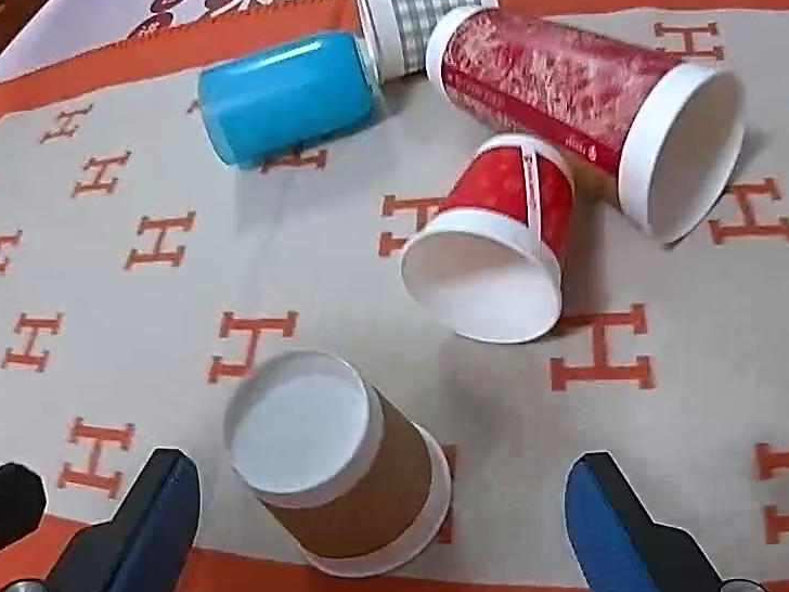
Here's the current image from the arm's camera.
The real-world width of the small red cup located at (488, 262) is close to 6.0 cm.
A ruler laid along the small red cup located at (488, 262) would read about 9.6 cm.
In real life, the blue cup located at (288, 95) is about 10.9 cm long.
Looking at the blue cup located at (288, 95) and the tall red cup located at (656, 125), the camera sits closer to the tall red cup.
